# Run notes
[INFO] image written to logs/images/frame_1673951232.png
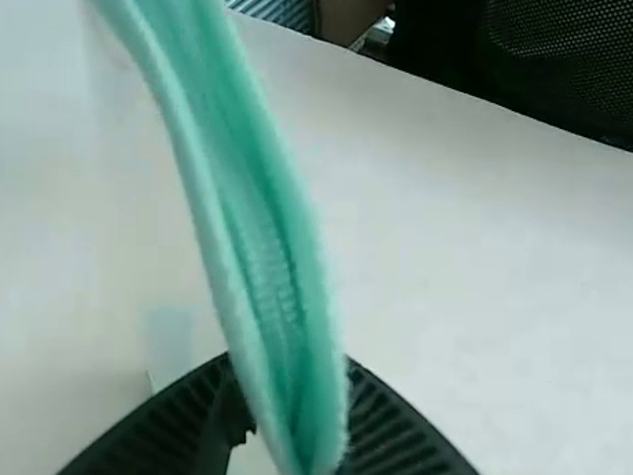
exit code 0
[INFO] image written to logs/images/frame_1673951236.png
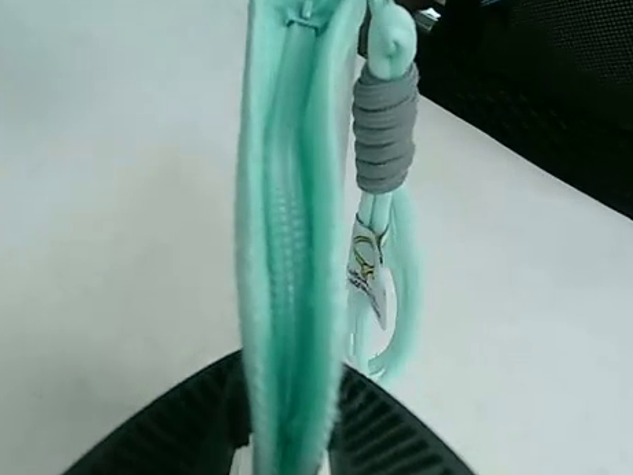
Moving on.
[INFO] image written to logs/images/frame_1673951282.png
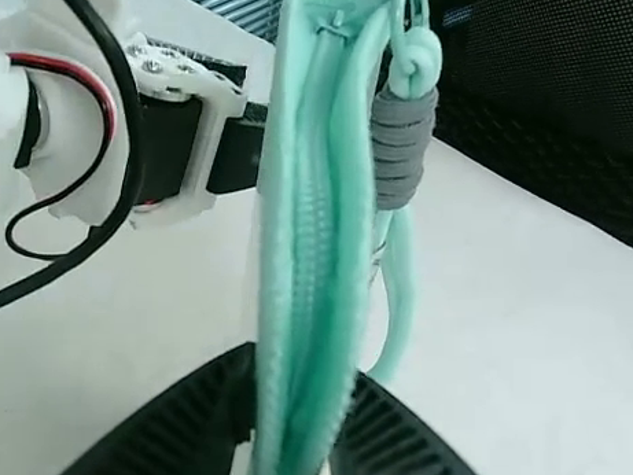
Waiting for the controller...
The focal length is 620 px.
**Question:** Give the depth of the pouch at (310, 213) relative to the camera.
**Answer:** 119 mm

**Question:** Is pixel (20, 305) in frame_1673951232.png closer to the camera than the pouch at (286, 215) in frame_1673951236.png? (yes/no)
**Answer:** No

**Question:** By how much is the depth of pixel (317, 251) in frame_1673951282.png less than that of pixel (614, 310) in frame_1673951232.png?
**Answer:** 195 mm

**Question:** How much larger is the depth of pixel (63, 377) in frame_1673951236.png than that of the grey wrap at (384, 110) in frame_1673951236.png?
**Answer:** 146 mm

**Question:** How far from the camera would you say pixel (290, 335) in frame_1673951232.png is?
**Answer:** 109 mm

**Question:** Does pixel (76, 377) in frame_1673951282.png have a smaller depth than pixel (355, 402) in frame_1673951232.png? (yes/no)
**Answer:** No

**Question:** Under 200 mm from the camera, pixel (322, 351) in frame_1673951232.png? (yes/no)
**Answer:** Yes

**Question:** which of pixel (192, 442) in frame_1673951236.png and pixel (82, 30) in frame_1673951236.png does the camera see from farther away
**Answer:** Pixel (82, 30) in frame_1673951236.png

